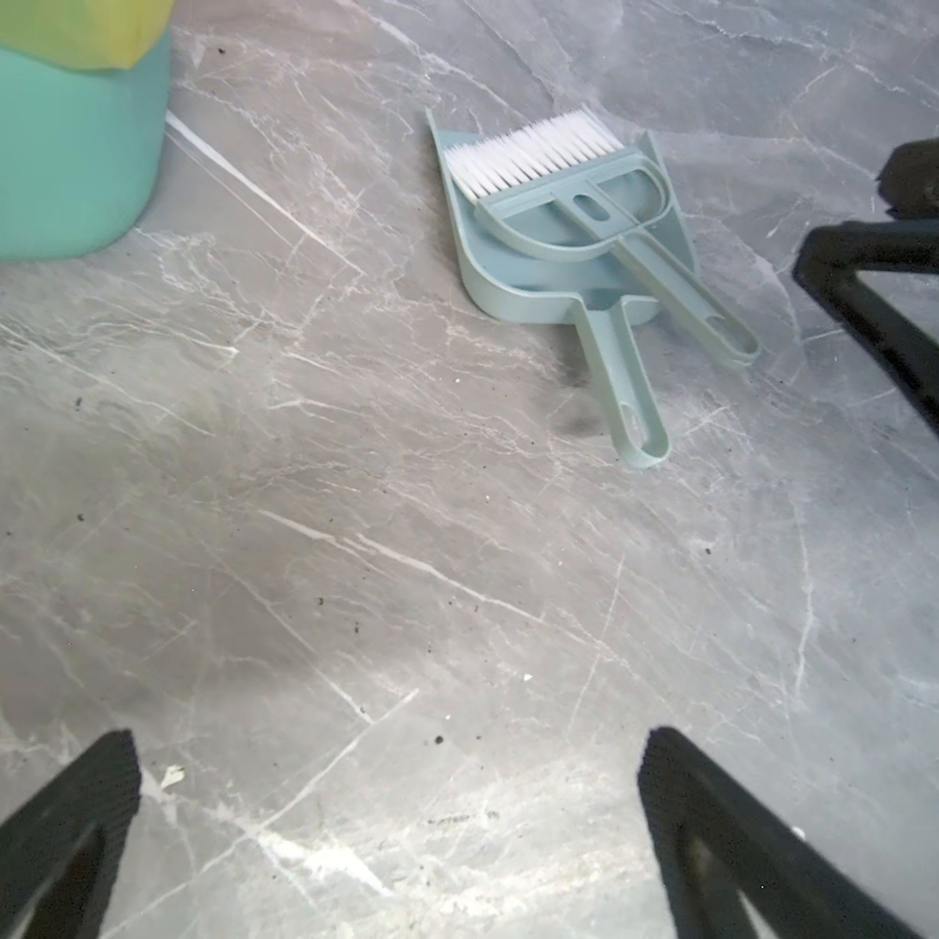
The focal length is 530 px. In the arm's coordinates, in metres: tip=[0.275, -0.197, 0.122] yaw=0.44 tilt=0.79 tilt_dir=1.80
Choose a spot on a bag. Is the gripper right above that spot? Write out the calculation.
Bag: pixel (79, 34)
Where the gripper would land: (327, 696)
Offset right in the picture ~ -0.078 m
Offset up in the picture ~ 0.161 m
Picture right, in the arm's axes = (cos(yaw), sin(yaw)) = (cos(0.44), sin(0.44)) = (0.905, 0.426)
Picture up, in the arm's axes = (-sin(yaw), cos(yaw)) = (-0.426, 0.905)
Move = offset right * picture right + offset up * picture up = -0.078 * (0.905, 0.426) + 0.161 * (-0.426, 0.905) = (-0.139, 0.112) m
Goal = tip + move = (0.275, -0.197) + (-0.139, 0.112) = (0.136, -0.085) m
Length of the move = sqrt((-0.139)**2 + 0.112**2) = 0.179 m
Lined up (within 0.02 m)? 0.179 >= 0.02, so no
